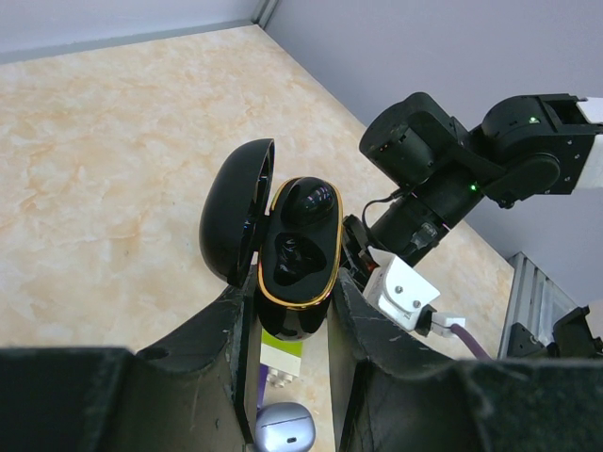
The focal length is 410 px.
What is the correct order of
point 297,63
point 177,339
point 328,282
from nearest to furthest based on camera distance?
point 177,339
point 328,282
point 297,63

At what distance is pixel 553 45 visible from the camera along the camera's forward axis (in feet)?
2.160

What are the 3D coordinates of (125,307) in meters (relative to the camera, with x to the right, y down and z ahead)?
(-0.160, 0.074, 0.366)

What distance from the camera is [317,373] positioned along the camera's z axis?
43.1cm

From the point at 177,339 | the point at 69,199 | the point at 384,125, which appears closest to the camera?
the point at 177,339

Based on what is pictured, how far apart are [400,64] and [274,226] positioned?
2.492 ft

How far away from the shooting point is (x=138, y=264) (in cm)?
39.5

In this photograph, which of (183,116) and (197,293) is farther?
(183,116)

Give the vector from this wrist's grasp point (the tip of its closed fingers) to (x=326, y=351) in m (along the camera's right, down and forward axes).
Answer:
(0.031, 0.121, 0.305)

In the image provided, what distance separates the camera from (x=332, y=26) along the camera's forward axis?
2.671 ft

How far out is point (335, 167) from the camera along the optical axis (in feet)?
2.210

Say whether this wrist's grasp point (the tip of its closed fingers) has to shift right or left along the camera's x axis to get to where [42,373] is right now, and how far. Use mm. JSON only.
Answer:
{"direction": "left", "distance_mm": 18}

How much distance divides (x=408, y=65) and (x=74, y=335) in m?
0.713

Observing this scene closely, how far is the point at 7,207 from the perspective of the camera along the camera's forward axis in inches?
14.15

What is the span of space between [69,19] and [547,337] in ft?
2.884

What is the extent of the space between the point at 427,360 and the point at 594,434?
0.040 m

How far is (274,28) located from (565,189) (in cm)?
71.7

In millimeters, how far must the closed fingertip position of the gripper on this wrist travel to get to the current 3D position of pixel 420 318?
198

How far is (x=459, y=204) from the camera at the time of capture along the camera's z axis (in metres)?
0.367

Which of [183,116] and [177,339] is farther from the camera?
[183,116]

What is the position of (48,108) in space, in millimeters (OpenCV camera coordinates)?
(-282, -131, 443)

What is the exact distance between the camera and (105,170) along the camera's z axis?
0.436m

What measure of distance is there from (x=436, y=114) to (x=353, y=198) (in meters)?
0.316

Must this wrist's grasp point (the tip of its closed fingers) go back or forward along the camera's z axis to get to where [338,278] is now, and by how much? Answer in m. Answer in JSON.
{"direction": "back", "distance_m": 0.022}

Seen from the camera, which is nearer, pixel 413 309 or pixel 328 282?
pixel 328 282

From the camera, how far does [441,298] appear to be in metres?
0.617

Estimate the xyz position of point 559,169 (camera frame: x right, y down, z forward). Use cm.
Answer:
(20.2, -4.4, 32.1)
